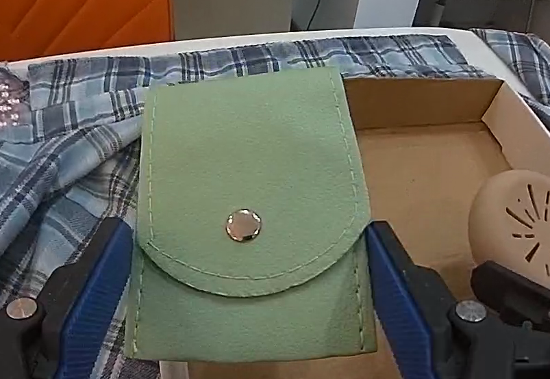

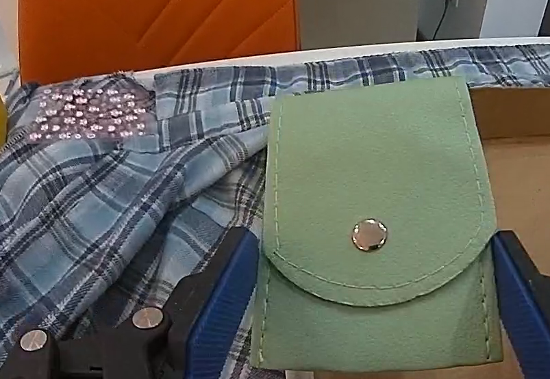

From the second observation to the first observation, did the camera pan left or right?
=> right
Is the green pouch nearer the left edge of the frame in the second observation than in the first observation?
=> no
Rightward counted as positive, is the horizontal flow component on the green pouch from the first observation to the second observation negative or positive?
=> positive
